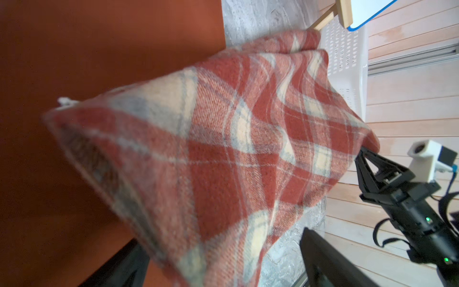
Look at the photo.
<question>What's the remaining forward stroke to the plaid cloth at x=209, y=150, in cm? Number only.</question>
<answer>3.2</answer>
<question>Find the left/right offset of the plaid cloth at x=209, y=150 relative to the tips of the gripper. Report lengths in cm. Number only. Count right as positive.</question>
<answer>-1.1</answer>
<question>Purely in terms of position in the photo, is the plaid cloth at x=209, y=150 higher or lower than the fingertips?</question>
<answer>higher</answer>
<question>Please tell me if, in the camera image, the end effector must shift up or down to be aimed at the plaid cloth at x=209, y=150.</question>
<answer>up</answer>
